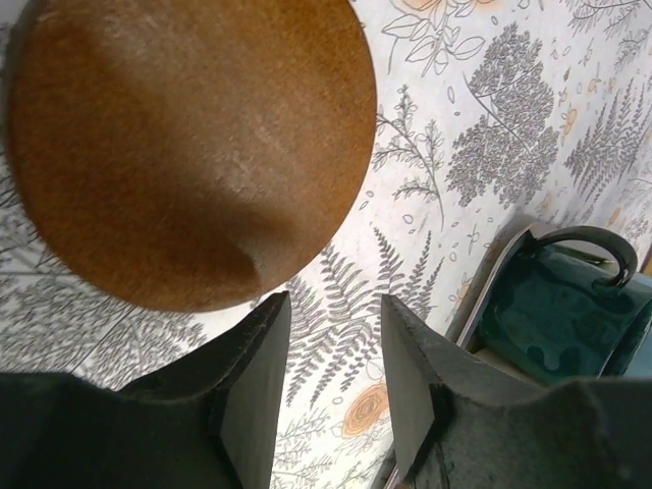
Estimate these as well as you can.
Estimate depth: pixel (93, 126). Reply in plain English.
Measured from the camera, pixel (93, 126) is 4.0 inches away.
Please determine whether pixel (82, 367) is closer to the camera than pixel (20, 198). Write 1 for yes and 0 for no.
0
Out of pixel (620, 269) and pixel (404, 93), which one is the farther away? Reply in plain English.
Of pixel (620, 269) and pixel (404, 93), the camera is farther from pixel (620, 269).
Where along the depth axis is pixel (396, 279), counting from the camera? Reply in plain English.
Pixel (396, 279) appears at a camera distance of 9.0 inches.
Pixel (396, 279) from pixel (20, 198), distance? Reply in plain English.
Pixel (396, 279) and pixel (20, 198) are 6.6 inches apart.
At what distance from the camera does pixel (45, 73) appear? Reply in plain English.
Looking through the camera, pixel (45, 73) is about 3.6 inches away.
